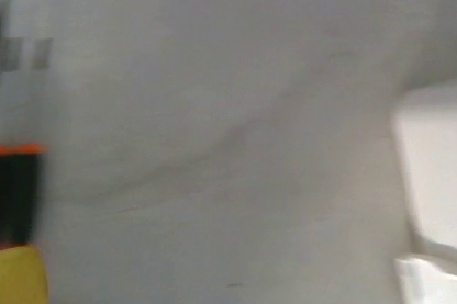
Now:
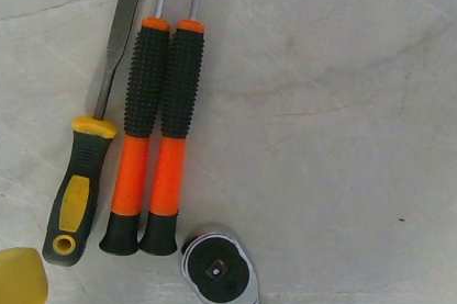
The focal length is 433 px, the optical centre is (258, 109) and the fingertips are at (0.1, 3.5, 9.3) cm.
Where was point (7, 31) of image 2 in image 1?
out of view
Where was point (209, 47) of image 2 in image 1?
[49, 162]
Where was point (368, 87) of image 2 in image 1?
[193, 179]
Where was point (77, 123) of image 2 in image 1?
out of view
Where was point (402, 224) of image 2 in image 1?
[237, 289]
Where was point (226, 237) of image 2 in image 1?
out of view
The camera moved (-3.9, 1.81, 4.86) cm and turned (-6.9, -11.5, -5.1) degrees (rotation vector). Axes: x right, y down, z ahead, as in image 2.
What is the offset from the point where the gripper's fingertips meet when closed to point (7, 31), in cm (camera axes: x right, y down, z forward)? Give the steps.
In image 1: out of view, so can't triangulate
Depth ≈ 16.5 cm
Right of the camera = (x − centre x) × depth ÷ focal length = (7 − 258) × 16.5 ÷ 433 = -9.6 cm
Down from the camera = (y − centre y) × depth ÷ focal length = (31 − 109) × 16.5 ÷ 433 = -3.0 cm
From the fingertips = (right, down, depth) − fingertips = (-9.6, -3.0, 16.5) − (0.1, 3.5, 9.3) = (-9.7, -6.5, 7.2) cm
If I closed now, would that point be between the fingertips? no
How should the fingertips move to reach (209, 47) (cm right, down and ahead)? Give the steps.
In image 1: (49, 162)
Lens distortion: small
Corrected for the turn = (49, 162) rotated by (6.9, 11.5, 5.1) degrees = (147, 94)
Parallax in x = 147 − 209 = -62 px
Pixels from centre = 147 − 258 = -111 px
Depth = (focal length × move right − pixels from centre × move ahead) ÷ parallax = (433 × (-3.9) − (-111) × 4.86) ÷ (-62) = (-1688.7 − (-539.46)) ÷ (-62) = -1149.24 ÷ (-62) = 18.5 cm
Right of the camera = (x − centre x) × depth ÷ focal length = (209 − 258) × 18.5 ÷ 433 = -2.1 cm
Down from the camera = (y − centre y) × depth ÷ focal length = (47 − 109) × 18.5 ÷ 433 = -2.6 cm
From the fingertips = (right, down, depth) − fingertips = (-2.1, -2.6, 18.5) − (0.1, 3.5, 9.3) = (-2.2, -6.1, 9.2) cm
If I closed now, would that point be between the fingertips? no
